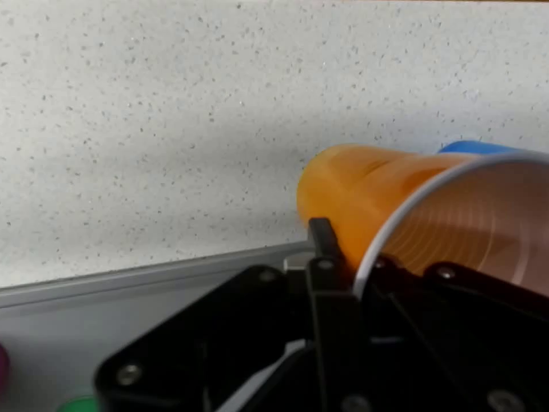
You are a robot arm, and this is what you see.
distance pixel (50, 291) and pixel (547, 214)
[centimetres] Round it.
~31 centimetres.
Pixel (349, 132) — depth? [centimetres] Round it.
~32 centimetres.
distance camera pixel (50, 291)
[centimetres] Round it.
~30 centimetres.
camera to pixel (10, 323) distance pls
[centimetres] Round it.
~31 centimetres.
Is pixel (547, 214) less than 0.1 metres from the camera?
No.
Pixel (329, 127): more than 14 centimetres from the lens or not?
Yes.
